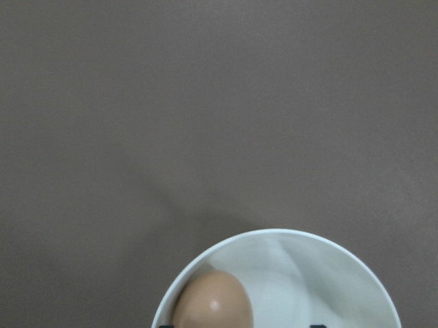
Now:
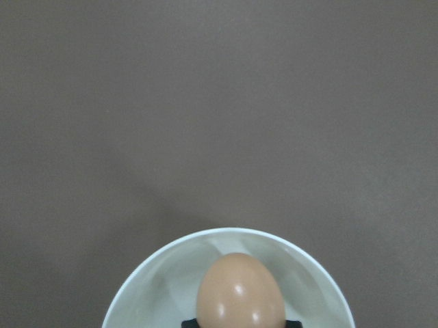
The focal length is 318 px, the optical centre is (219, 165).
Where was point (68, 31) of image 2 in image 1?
[111, 36]
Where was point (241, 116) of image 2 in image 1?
[278, 120]
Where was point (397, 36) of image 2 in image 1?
[431, 42]
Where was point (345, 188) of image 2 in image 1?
[379, 192]
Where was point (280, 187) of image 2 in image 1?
[316, 190]
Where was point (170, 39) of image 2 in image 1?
[209, 45]
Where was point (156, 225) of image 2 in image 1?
[194, 226]
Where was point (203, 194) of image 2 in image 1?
[240, 196]
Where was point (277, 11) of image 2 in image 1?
[313, 17]
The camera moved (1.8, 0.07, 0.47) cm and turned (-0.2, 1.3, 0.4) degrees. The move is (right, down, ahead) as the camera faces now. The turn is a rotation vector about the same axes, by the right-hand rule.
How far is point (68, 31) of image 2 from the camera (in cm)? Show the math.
Same point in image 1: (111, 36)
Lens distortion: small
With the camera's turn undone = (111, 36) rotated by (0.2, -1.3, -0.4) degrees = (102, 34)
Disparity in x = 102 - 68 = 34 px
Pixels from centre = 102 - 219 = -117 px
Depth = (focal length * move right - pixels from centre * move ahead) / disparity = (318 * 1.8 - (-117) * 0.47) / 34 = (572.4 - (-54.99)) / 34 = 627.39 / 34 = 18.5 cm
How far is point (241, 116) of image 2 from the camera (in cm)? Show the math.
Same point in image 1: (278, 120)
Lens distortion: small
With the camera's turn undone = (278, 120) rotated by (0.2, -1.3, -0.4) degrees = (270, 119)
Disparity in x = 270 - 241 = 29 px
Pixels from centre = 270 - 219 = 51 px
Depth = (focal length * move right - pixels from centre * move ahead) / disparity = (318 * 1.8 - 51 * 0.47) / 29 = (572.4 - 23.97) / 29 = 548.43 / 29 = 18.9 cm
